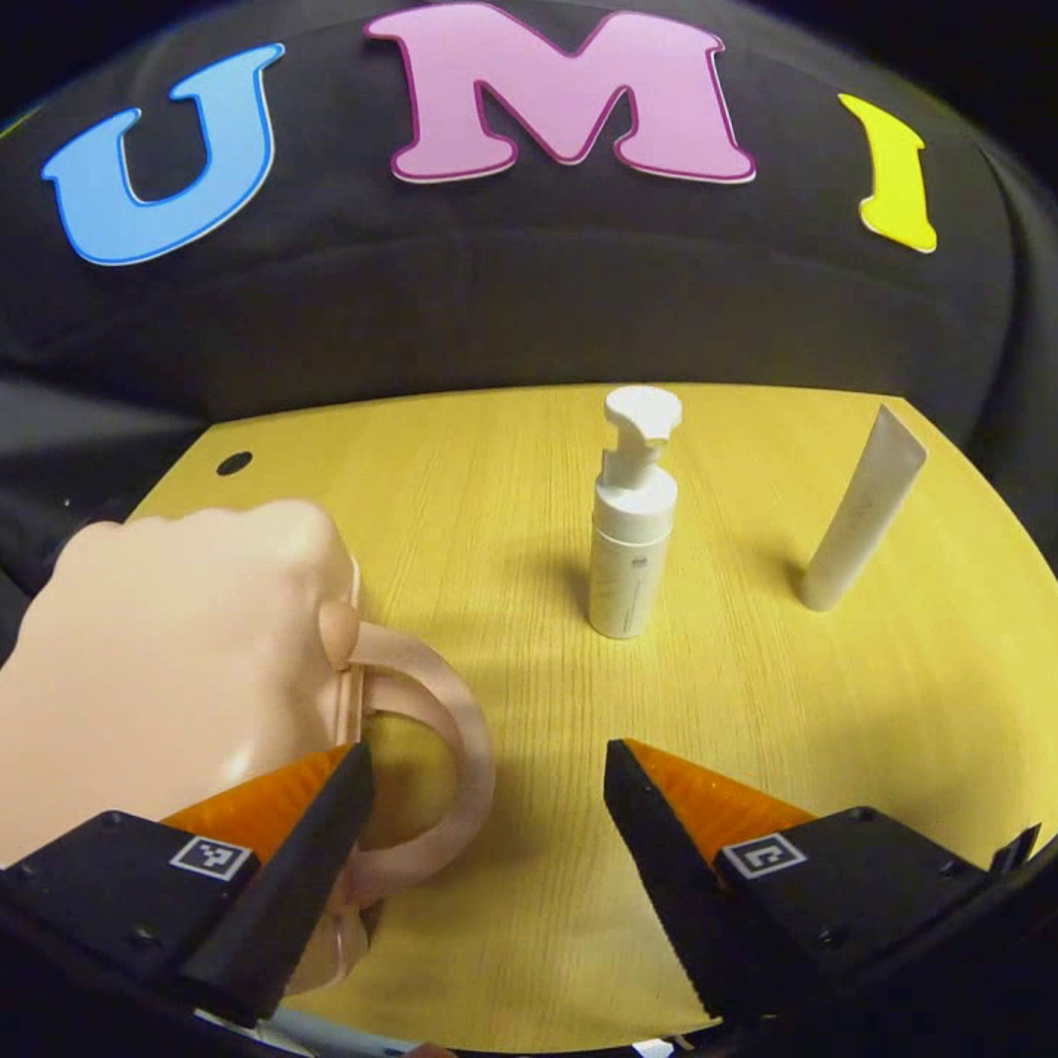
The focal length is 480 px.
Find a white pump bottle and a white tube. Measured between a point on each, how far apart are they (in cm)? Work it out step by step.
White pump bottle: pixel (637, 490), depth ≈ 23.1 cm
White tube: pixel (891, 460), depth ≈ 19.5 cm
Difference in the image plane ≈ 15.3 cm
Depth difference = 23.1 − 19.5 = 3.6 cm
Total distance = √(difference in the image plane² + depth difference²) = √(15.3² + 3.6²) = 15.7 cm
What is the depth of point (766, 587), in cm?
32.5
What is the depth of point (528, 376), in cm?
55.1
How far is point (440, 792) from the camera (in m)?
0.242
